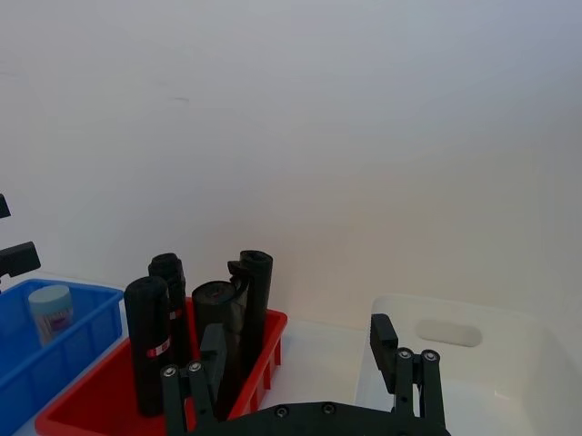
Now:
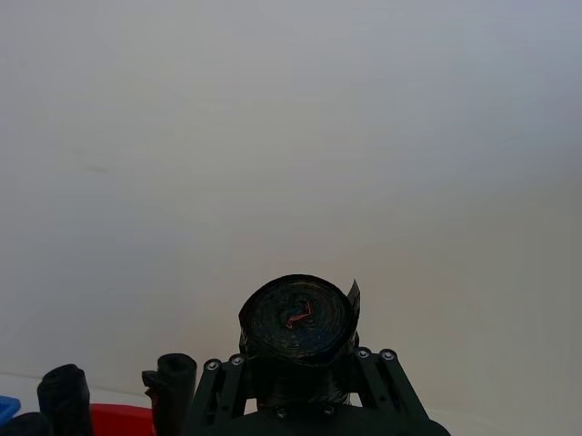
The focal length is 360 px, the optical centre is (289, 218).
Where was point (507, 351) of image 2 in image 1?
[549, 265]
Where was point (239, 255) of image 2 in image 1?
[304, 176]
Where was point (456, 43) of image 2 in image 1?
out of view
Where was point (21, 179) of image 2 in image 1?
[114, 111]
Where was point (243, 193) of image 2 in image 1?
[310, 119]
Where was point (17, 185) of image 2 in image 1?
[111, 117]
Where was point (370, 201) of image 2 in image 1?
[427, 123]
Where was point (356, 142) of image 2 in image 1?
[416, 68]
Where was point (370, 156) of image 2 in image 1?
[429, 81]
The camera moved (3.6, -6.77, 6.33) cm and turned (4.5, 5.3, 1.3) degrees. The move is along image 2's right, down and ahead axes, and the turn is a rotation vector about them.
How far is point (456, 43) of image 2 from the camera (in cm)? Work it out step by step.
In image 1: out of view, so can't triangulate
Depth by eye ≈ 35.7 cm
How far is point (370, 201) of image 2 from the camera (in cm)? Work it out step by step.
In image 1: (427, 123)
Lens distortion: small
With the camera's turn undone = (427, 123) rotated by (-4.5, -5.3, -1.3) degrees = (386, 152)
Parallax in y = 152 − 201 = -49 px
Pixels from centre = 152 − 218 = -66 px
Depth = (focal length × move down − pixels from centre × move ahead) / parallax = (360 × (-6.77) − (-66) × 6.33) / (-49) = (-2437.2 − (-417.78)) / (-49) = -2019.42 / (-49) = 41.2 cm
